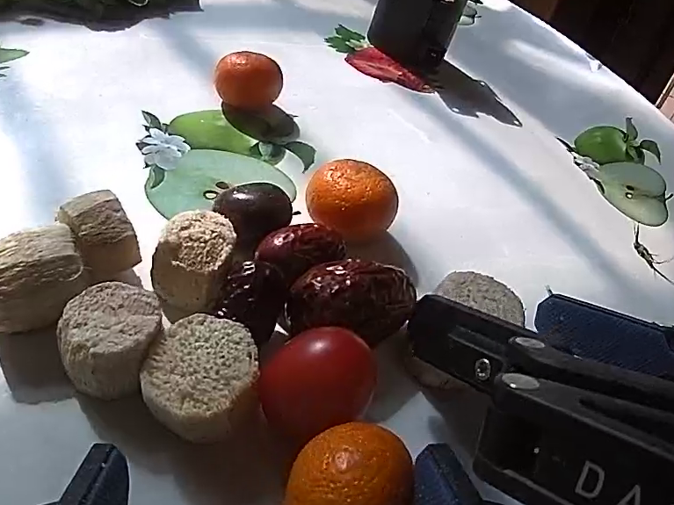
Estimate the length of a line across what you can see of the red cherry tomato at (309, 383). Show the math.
True span: about 3.1 cm
Opposite edges: (261, 404), (374, 356)
Apparent span = sqrt((374 - 261)^2 + (404 - 356)^2) = 123 px
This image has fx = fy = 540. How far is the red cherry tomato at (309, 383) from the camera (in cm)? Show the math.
Depth = focal length * true span / apparent span = 540 * 3.1 / 123 = 13.6 cm
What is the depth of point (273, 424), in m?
0.134
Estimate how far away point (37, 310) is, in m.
0.137
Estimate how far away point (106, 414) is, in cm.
13.7
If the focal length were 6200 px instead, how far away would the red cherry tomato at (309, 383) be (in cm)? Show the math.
Depth = focal length * true span / apparent span = 6200 * 3.1 / 123 = 156.3 cm
